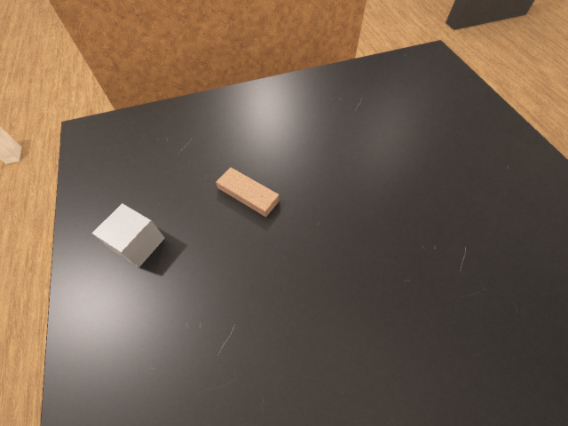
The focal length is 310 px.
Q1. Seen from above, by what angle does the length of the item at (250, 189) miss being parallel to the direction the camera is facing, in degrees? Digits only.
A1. 54

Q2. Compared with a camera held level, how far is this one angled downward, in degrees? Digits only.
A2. 59

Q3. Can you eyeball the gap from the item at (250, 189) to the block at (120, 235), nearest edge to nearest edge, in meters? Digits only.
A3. 0.088

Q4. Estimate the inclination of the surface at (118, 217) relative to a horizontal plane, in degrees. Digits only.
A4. 0

